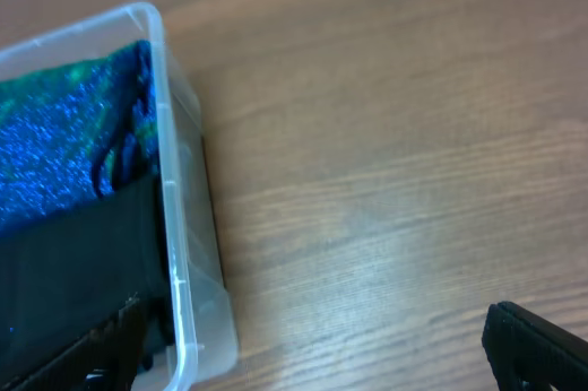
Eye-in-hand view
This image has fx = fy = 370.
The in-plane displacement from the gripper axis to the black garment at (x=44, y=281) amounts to 20.3 centimeters left and 10.7 centimeters down.
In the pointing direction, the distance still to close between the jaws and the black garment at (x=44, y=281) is 14.4 centimeters.
